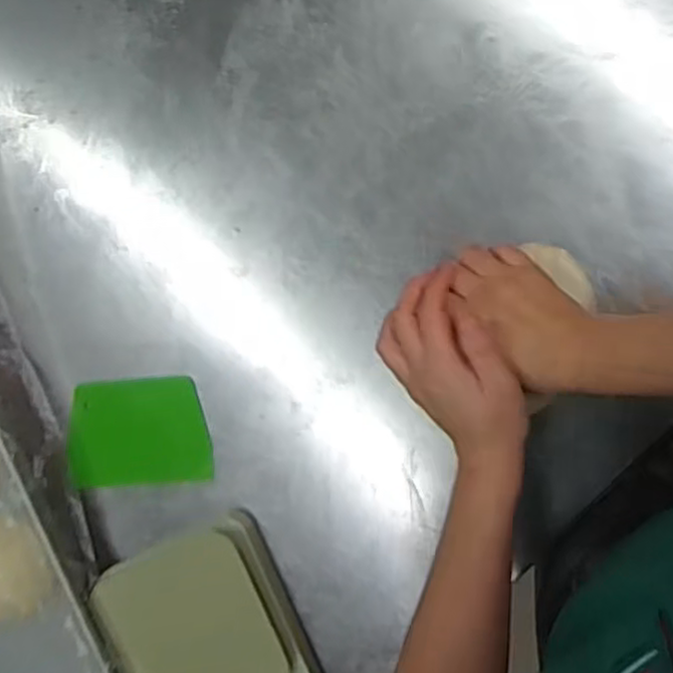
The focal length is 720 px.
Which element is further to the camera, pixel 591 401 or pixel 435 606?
pixel 591 401

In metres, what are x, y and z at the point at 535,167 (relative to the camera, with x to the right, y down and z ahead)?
(0.163, -0.138, 0.565)

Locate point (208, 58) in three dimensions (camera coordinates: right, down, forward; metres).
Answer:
(-0.110, -0.241, 0.622)

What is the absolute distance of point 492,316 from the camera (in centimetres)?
49.3

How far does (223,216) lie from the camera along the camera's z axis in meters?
0.628

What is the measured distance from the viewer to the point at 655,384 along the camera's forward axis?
431 millimetres

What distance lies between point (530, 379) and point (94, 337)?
15.61 inches

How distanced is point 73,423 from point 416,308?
34.4cm

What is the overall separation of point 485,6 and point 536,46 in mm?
54

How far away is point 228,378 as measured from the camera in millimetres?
644

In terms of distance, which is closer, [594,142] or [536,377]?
[536,377]

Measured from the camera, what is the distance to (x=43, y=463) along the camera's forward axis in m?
0.660

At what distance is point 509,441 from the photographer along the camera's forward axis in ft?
1.575

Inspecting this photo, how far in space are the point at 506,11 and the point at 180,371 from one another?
0.413 meters

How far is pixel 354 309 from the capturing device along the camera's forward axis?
613 millimetres

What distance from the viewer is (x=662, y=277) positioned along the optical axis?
0.542 meters

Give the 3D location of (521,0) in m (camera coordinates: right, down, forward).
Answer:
(0.151, -0.275, 0.554)

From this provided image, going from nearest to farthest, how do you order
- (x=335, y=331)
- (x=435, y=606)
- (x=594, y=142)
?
(x=435, y=606) < (x=594, y=142) < (x=335, y=331)

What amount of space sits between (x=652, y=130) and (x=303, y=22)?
0.989 feet

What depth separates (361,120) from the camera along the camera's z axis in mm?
595

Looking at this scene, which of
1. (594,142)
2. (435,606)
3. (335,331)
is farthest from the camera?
(335,331)

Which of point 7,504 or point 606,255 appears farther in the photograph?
point 7,504

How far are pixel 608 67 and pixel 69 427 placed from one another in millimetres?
550
